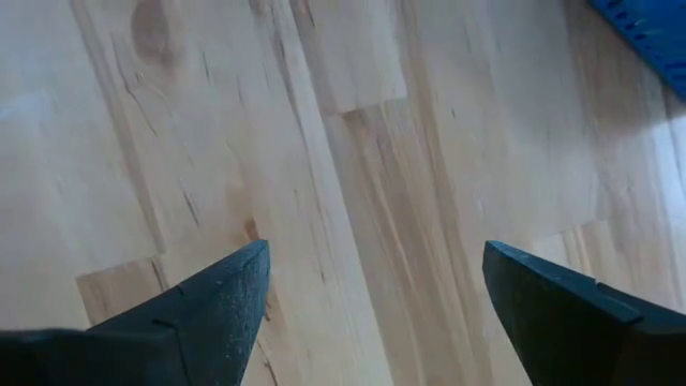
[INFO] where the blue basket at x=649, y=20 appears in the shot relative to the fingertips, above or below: above
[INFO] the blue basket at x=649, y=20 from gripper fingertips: 164mm
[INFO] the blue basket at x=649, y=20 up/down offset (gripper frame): 74mm up
